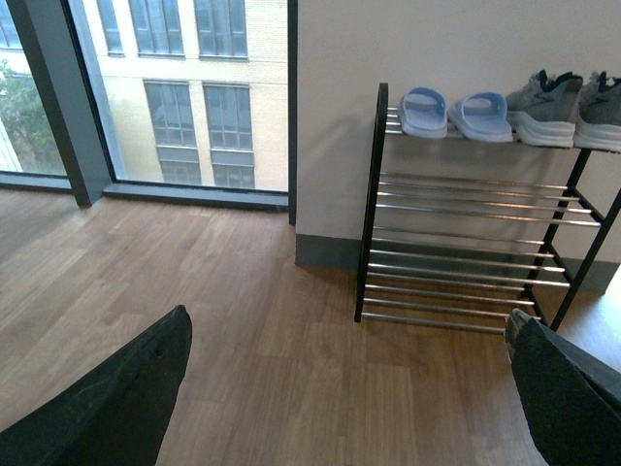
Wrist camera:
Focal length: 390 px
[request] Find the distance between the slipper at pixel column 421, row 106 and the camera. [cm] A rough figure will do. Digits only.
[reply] 81
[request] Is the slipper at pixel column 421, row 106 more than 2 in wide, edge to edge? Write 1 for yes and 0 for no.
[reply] 1
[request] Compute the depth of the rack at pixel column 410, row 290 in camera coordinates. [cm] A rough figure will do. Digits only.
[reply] 105
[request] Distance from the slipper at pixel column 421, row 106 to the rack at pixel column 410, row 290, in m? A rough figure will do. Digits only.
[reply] 0.49
